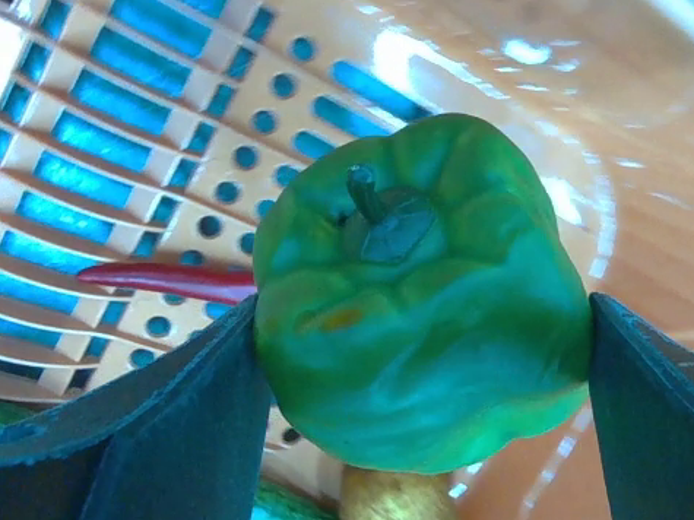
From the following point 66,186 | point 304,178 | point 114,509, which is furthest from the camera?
point 66,186

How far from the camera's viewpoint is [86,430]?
0.080 meters

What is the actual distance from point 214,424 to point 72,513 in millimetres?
37

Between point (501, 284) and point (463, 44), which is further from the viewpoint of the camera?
point (463, 44)

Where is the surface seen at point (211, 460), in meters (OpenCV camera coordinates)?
(-0.020, 0.031, 0.103)

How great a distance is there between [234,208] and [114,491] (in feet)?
0.630

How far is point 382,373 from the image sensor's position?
11.4 cm

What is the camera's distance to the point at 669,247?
261 mm

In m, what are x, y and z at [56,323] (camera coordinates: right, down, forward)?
(-0.109, 0.024, 0.258)

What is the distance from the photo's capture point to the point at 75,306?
260 millimetres

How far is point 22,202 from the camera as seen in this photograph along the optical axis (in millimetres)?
241

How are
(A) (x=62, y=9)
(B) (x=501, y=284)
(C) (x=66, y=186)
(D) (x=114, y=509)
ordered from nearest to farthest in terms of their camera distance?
1. (D) (x=114, y=509)
2. (B) (x=501, y=284)
3. (A) (x=62, y=9)
4. (C) (x=66, y=186)

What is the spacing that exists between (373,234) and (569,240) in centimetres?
20.3

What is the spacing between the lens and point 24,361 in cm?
25.7

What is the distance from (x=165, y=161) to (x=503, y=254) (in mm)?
167

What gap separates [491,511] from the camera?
0.317 metres

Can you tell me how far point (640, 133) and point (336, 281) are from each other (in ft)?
0.515

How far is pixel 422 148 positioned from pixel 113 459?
8.1 cm

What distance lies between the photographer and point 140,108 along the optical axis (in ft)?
0.779

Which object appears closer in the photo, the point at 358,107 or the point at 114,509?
the point at 114,509

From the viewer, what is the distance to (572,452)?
28.9cm

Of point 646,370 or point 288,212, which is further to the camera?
point 288,212

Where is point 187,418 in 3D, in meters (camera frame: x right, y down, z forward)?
(-0.022, 0.022, 0.094)
